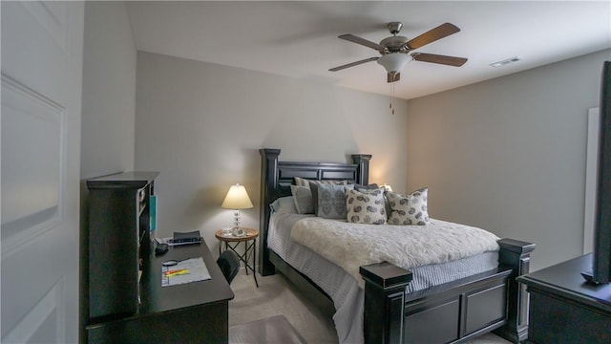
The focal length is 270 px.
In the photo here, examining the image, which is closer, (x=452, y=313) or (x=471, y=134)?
(x=452, y=313)

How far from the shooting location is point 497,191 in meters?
3.58

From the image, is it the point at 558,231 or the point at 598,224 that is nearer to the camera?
the point at 598,224

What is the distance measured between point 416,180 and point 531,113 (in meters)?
1.90

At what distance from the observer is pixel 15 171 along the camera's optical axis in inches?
16.1

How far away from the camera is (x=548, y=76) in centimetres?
311

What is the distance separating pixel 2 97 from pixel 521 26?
3.21 metres

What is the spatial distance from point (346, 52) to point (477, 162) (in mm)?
2467

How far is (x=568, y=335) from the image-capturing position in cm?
80

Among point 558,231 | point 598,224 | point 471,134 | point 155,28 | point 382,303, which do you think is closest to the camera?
point 598,224

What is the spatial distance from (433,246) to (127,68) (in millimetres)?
2883

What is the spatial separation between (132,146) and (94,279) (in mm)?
2111

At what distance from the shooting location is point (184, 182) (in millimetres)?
3242

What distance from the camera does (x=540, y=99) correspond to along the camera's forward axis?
317 centimetres

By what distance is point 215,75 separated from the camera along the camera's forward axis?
11.1ft

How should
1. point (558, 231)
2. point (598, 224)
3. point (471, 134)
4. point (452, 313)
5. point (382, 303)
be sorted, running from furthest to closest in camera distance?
point (471, 134) → point (558, 231) → point (452, 313) → point (382, 303) → point (598, 224)

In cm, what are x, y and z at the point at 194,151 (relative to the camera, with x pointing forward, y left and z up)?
(329, 135, 25)

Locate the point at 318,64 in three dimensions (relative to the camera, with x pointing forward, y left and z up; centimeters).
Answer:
(333, -16, 131)

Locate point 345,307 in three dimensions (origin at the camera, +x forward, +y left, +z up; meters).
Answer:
(1.86, -0.27, -0.92)

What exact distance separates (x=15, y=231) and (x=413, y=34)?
291 cm

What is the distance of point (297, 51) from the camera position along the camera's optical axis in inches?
116

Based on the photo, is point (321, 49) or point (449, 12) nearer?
point (449, 12)

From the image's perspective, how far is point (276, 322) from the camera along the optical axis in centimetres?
223
